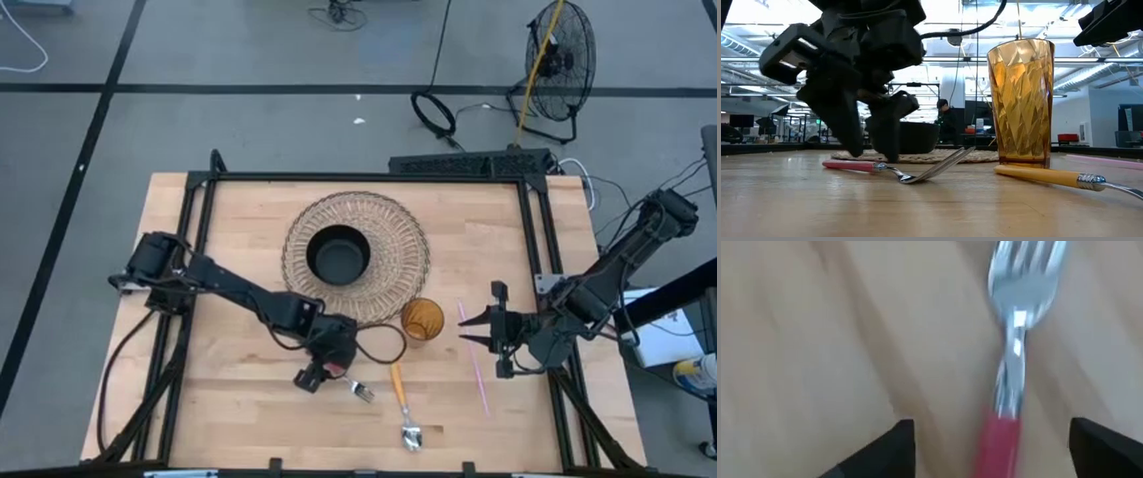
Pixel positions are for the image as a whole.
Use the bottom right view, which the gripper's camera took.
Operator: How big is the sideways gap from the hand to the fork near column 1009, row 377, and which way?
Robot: 0.008 metres to the right
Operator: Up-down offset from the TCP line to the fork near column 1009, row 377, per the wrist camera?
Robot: 0.010 metres up
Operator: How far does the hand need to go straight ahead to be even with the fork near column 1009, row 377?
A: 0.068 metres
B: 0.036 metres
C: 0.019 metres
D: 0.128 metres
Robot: C
